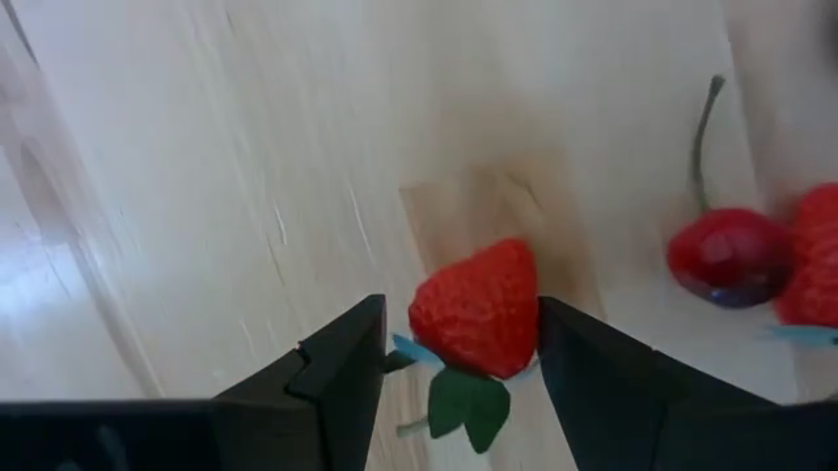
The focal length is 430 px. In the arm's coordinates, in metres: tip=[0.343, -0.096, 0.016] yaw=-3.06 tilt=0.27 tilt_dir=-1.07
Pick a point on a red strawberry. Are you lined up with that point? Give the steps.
Red strawberry: pixel (473, 313)
Going straight down, the gripper lands at: (461, 313)
Error right in the image ≈ 0.003 m
Error up in the image ≈ 0.003 m
Image right, in the arm's axes = (cos(yaw), sin(yaw)) = (cos(-3.06), sin(-3.06)) = (-0.997, -0.082)
Image up, in the arm's axes = (-sin(yaw), cos(yaw)) = (0.082, -0.997)
Move = error right × image right + error up × image up = 0.003 × (-0.997, -0.082) + 0.003 × (0.082, -0.997) = (-0.003, -0.003) m
Goal = tip + move = (0.343, -0.096) + (-0.003, -0.003) = (0.340, -0.099) m
Distance to move = √((-0.003)² + (-0.003)²) = 0.004 m
Lined up (within 0.02 m)? 0.004 < 0.02, so yes
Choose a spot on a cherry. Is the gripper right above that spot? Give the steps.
Cherry: pixel (728, 254)
Going straight down, the gripper lands at: (461, 313)
Error right in the image ≈ 0.062 m
Error up in the image ≈ 0.016 m
Image right, in the arm's axes = (cos(yaw), sin(yaw)) = (cos(-3.06), sin(-3.06)) = (-0.997, -0.082)
Image up, in the arm's axes = (-sin(yaw), cos(yaw)) = (0.082, -0.997)
Move = error right × image right + error up × image up = 0.062 × (-0.997, -0.082) + 0.016 × (0.082, -0.997) = (-0.061, -0.021) m
Goal = tip + move = (0.343, -0.096) + (-0.061, -0.021) = (0.282, -0.117) m
Distance to move = √((-0.061)² + (-0.021)²) = 0.065 m
Lined up (within 0.02 m)? 0.065 ≥ 0.02, so no
